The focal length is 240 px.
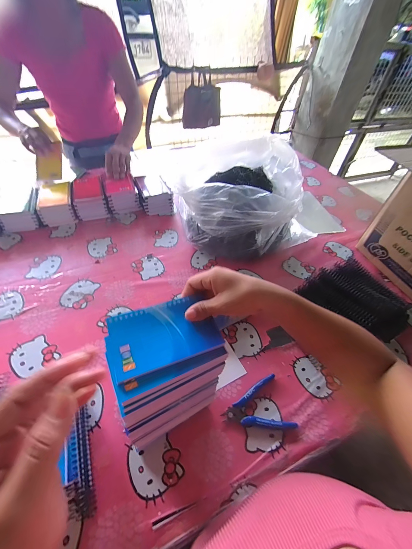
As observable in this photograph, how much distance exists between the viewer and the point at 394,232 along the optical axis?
0.61 m

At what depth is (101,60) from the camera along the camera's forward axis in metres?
0.91

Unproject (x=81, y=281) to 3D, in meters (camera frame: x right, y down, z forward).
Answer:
(-0.302, 0.018, 0.574)

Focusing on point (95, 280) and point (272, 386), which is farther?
point (95, 280)

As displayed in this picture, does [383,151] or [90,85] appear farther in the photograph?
[90,85]

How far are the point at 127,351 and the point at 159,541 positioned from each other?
256mm

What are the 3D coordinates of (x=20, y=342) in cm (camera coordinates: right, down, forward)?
(-36.6, 13.5, 46.6)

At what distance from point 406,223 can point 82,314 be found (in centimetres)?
79.7

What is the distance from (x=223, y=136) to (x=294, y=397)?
6.429 feet

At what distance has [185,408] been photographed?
0.32m

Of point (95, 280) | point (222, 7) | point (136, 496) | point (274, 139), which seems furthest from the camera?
point (222, 7)

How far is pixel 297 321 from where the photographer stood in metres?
0.32

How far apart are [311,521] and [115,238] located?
2.245 feet

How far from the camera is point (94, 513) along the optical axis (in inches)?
12.44

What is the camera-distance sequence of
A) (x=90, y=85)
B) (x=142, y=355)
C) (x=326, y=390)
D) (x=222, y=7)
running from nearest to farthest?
(x=142, y=355) → (x=326, y=390) → (x=90, y=85) → (x=222, y=7)

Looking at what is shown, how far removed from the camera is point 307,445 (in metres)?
0.38

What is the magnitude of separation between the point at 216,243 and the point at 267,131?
1.84 m

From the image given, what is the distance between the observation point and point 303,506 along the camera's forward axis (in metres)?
0.20

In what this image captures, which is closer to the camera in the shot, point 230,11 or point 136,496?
point 136,496

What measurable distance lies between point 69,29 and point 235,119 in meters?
1.30

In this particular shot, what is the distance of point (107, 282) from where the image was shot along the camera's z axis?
577 millimetres

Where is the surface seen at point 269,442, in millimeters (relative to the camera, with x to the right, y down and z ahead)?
(101, 270, 379)

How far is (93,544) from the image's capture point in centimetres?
29.7
